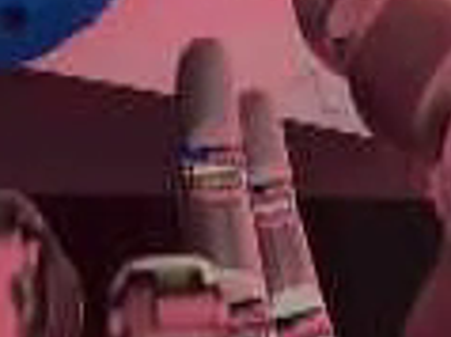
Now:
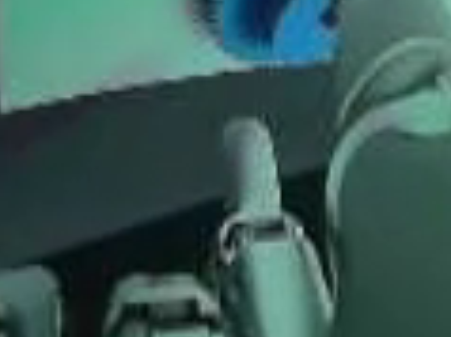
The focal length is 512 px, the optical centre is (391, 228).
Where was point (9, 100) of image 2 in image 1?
out of view
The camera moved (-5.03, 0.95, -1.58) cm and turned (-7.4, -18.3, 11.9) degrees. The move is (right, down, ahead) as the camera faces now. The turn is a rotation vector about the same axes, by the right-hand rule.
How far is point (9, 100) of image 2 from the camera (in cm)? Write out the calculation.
Same point in image 1: out of view, so can't triangulate
Estimated depth ≈ 11.6 cm
